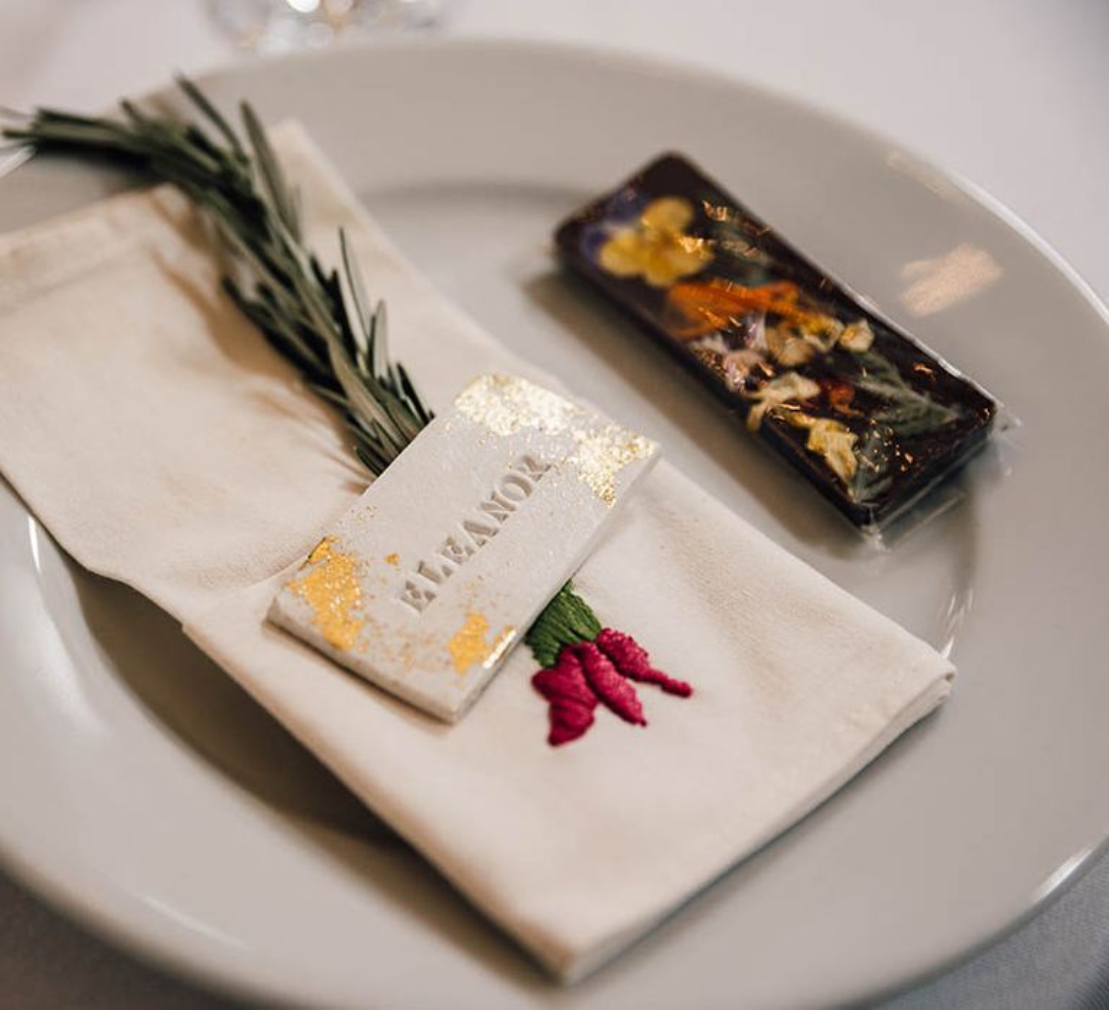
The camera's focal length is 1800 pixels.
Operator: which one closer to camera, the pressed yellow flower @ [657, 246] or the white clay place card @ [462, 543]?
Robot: The white clay place card sits closer.
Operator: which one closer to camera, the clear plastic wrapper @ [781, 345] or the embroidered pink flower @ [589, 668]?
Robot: The embroidered pink flower sits closer.
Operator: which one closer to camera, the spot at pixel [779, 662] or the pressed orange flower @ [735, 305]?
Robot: The spot at pixel [779, 662] sits closer.
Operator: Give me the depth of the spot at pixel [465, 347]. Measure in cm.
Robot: That's 43.5 centimetres.
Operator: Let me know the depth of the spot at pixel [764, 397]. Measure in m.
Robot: The spot at pixel [764, 397] sits about 0.423 metres away.
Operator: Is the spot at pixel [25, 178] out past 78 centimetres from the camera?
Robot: Nope
